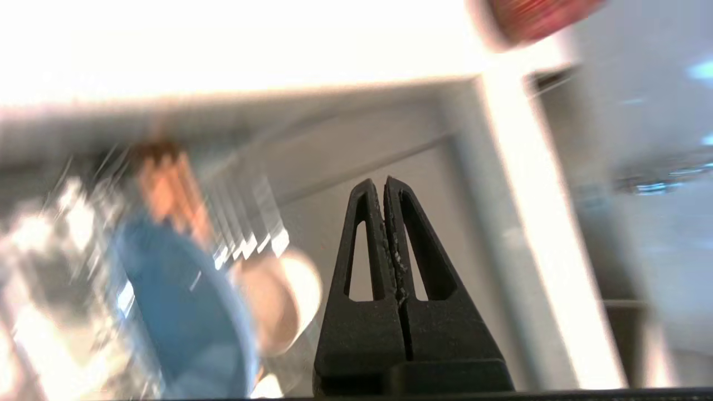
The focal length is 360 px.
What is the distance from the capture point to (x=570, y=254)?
0.36 metres
